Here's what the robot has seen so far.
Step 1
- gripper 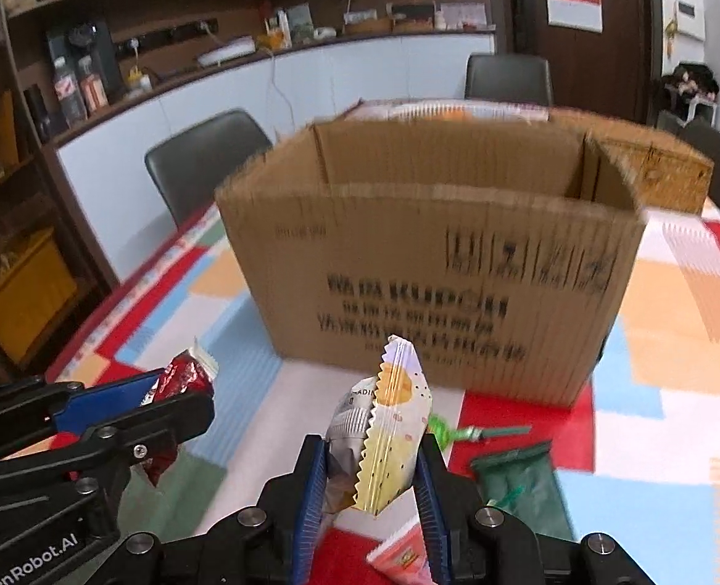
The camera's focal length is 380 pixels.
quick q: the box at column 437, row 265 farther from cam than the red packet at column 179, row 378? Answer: Yes.
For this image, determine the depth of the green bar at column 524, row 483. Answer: 183 millimeters, roughly.
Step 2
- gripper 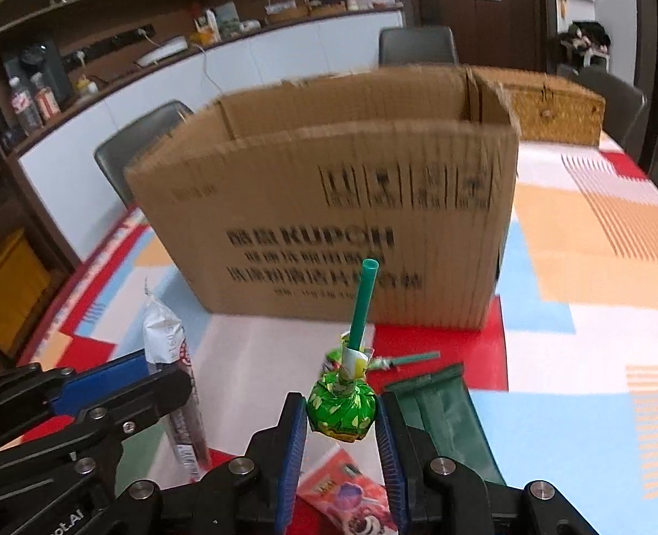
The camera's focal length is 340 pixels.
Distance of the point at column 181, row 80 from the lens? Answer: Close to 1227 millimeters.
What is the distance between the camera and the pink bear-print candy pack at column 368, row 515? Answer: Estimated at 131 millimeters.
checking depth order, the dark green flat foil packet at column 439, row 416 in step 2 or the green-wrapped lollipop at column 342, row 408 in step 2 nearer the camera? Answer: Going with the green-wrapped lollipop.
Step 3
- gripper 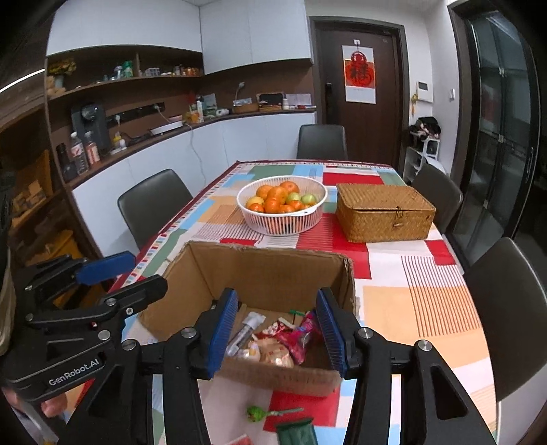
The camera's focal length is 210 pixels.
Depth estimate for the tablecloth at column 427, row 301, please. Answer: That's 327 millimeters.
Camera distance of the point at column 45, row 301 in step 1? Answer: 854 millimeters, roughly.
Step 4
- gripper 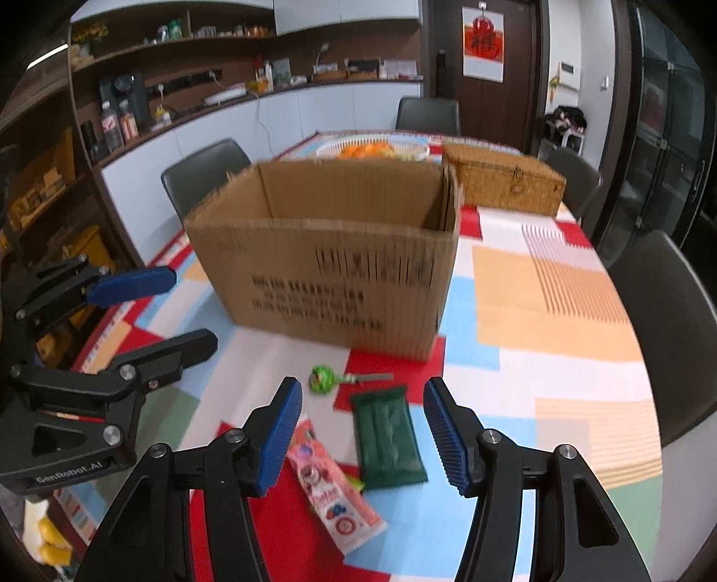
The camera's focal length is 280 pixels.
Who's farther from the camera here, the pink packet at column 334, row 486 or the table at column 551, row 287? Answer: The table, by depth.
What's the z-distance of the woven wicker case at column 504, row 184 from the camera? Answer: Looks like 440 millimeters.
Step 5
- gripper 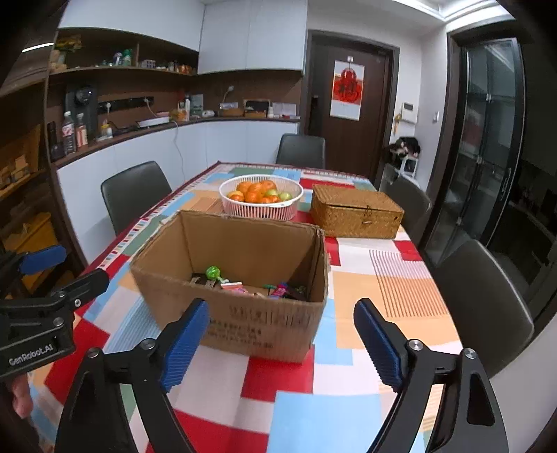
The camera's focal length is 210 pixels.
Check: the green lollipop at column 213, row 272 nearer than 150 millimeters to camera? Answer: No.
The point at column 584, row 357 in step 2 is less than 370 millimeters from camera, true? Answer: Yes.
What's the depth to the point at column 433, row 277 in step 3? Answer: It's roughly 372 millimeters from the lens.
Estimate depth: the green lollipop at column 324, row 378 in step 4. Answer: Close to 241 millimeters.
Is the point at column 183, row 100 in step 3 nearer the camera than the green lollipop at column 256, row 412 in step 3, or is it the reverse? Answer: The green lollipop at column 256, row 412 in step 3 is closest.
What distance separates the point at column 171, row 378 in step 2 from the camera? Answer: I'd estimate 122 millimeters.
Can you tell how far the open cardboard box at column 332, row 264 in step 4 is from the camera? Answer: 195 millimeters, roughly.
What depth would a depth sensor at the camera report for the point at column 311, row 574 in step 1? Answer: Maybe 169 millimeters.
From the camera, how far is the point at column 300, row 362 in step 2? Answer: 235 millimeters or so.
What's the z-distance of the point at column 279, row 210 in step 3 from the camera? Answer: About 520 millimeters.
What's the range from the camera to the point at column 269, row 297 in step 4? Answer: It's roughly 247 millimeters from the lens.
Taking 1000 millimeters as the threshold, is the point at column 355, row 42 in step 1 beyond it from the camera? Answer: Yes.
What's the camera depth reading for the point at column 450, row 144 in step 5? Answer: Roughly 1250 millimeters from the viewpoint.
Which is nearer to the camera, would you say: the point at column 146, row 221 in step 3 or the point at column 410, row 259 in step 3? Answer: The point at column 410, row 259 in step 3 is nearer.
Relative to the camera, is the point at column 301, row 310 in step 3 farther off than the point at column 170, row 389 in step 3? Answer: Yes.
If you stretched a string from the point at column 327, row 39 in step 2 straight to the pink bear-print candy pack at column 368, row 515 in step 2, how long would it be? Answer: About 2082 millimeters apart.
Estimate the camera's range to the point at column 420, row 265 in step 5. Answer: About 483 millimeters.
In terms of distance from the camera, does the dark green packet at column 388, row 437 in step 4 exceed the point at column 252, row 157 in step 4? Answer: No.
